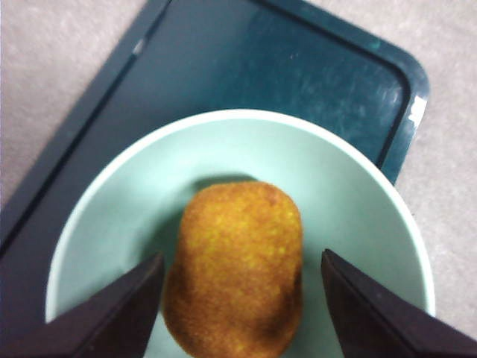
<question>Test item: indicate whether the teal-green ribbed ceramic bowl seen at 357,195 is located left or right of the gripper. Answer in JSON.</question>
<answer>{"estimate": "right"}</answer>
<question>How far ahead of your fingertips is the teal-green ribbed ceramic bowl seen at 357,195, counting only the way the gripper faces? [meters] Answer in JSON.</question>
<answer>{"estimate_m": 0.012}</answer>
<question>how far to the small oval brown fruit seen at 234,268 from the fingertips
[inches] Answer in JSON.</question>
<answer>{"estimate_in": 0.4}</answer>
